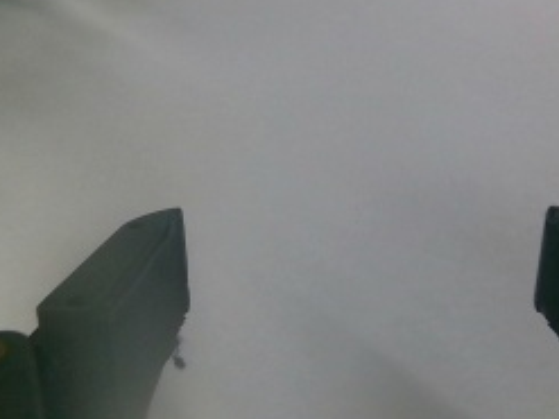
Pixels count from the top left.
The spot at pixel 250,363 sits 15.6 centimetres from the camera.
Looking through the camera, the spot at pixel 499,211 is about 18.1 centimetres away.
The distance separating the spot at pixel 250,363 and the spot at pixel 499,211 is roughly 10.7 centimetres.
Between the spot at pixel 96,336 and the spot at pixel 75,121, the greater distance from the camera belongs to the spot at pixel 75,121.
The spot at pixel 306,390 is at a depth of 14.8 centimetres.
